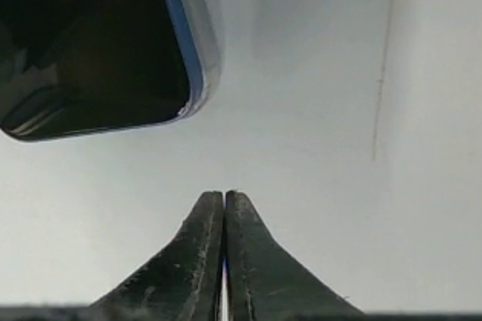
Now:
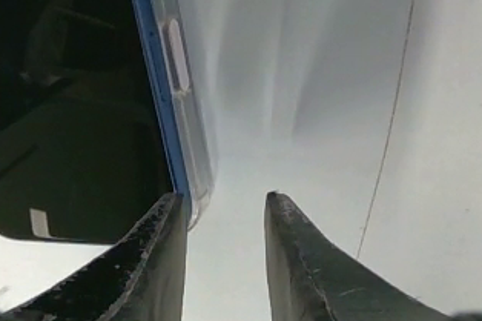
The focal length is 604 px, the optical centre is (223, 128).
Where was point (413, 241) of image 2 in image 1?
[433, 87]
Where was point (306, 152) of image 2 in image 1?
[312, 6]
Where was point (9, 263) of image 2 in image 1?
[30, 185]
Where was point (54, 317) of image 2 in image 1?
on the gripper
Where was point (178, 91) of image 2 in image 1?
out of view
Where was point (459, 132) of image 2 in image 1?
out of view
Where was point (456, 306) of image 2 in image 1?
out of view
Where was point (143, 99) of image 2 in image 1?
out of view
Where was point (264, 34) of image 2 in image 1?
out of view
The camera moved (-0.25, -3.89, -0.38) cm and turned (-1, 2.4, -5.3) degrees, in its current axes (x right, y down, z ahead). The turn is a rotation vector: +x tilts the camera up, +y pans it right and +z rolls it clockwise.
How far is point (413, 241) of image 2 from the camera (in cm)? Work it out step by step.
Match in image 1: (433, 87)
Lens distortion: small
With the camera's turn undone = (433, 87) rotated by (1, -2.4, 5.3) degrees = (409, 95)
Parallax in y = 95 - 241 = -146 px
Pixels from centre = 95 - 128 = -33 px
Depth = (focal length * move down - pixels from centre * move ahead) / parallax = (604 * (-3.89) - (-33) * (-0.38)) / (-146) = (-2349.56 - 12.54) / (-146) = -2362.1 / (-146) = 16.2 cm
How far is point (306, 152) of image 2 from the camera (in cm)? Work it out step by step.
Match in image 1: (312, 6)
Lens distortion: small
With the camera's turn undone = (312, 6) rotated by (1, -2.4, 5.3) degrees = (298, 3)
Parallax in y = 3 - 152 = -149 px
Pixels from centre = 3 - 128 = -125 px
Depth = (focal length * move down - pixels from centre * move ahead) / parallax = (604 * (-3.89) - (-125) * (-0.38)) / (-149) = (-2349.56 - 47.5) / (-149) = -2397.06 / (-149) = 16.1 cm
